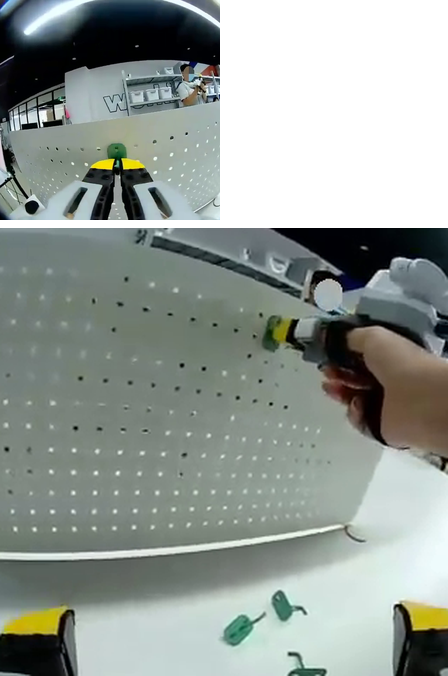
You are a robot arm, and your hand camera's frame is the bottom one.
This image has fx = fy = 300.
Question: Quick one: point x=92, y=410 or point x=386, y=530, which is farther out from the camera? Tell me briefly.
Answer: Farther: point x=386, y=530

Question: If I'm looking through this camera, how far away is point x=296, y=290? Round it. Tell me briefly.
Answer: 254 centimeters, roughly.

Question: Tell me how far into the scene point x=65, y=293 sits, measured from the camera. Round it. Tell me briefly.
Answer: The depth is 22 centimeters.

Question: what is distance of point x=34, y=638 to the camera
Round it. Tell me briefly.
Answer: 7 centimeters, roughly.

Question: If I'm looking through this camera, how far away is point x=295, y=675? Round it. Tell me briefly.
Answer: It's 24 centimeters away.

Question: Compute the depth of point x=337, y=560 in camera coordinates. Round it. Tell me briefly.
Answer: Around 48 centimeters.

